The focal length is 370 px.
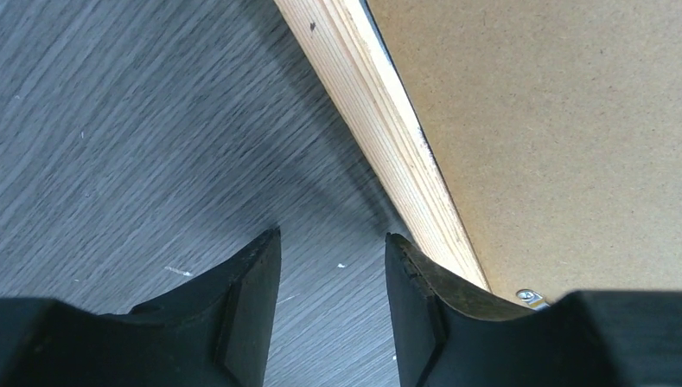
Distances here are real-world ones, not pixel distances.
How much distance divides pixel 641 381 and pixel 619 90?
0.461 ft

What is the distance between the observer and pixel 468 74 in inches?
4.95

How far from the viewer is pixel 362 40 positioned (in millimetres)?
114

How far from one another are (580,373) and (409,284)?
61mm

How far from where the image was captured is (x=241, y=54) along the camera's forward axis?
0.11 metres

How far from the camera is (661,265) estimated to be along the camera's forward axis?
18.8cm

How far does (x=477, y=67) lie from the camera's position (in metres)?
0.12

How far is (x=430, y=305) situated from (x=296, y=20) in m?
0.09

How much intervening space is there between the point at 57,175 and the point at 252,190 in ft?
0.22

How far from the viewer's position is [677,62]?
13.2 cm

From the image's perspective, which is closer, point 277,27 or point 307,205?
point 277,27

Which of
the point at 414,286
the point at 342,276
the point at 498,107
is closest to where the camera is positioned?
the point at 414,286

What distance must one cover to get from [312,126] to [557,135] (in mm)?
93

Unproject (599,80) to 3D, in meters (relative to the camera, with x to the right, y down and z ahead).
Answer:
(0.092, -0.040, 0.132)

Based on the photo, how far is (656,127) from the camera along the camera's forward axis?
14.5 centimetres

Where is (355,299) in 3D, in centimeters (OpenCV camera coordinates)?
(0.7, 4.9, 17.3)

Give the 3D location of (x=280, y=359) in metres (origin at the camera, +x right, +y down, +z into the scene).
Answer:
(-0.031, 0.084, 0.188)

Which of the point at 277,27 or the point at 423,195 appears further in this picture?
the point at 423,195

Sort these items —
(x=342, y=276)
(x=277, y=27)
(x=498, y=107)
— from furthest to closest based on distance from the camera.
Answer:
(x=342, y=276), (x=498, y=107), (x=277, y=27)

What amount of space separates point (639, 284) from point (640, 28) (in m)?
0.13

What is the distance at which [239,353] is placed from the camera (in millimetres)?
88

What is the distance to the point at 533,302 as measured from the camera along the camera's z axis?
19.0cm

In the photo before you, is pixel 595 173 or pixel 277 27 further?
pixel 595 173
